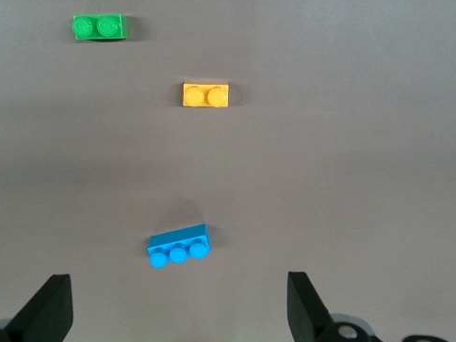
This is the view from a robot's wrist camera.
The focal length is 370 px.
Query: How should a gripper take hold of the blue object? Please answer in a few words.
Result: Grasp its two long sides.
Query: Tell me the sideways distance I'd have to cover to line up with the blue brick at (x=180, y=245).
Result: Left: 28 mm
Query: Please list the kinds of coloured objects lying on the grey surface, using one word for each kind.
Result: Bricks
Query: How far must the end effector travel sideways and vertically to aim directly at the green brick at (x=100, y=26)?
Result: Left: 123 mm, up: 182 mm
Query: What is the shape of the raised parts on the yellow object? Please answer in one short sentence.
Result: The raised parts are round.
